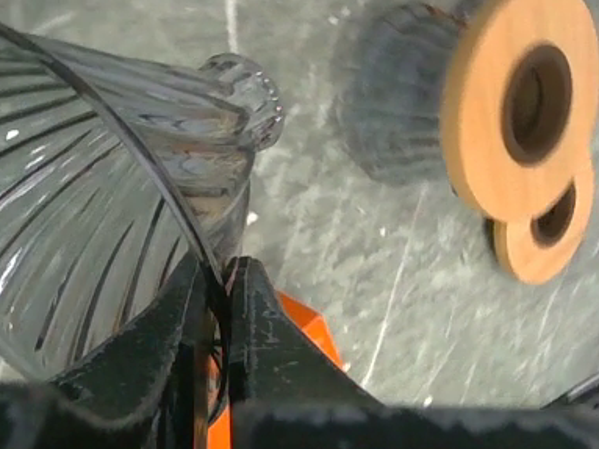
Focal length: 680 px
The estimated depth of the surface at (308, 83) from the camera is 15.0 inches.
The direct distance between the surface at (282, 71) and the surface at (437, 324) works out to 9.7 inches.
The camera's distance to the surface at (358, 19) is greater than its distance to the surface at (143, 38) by 3.3 inches.
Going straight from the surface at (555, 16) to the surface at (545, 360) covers 15.6 inches.
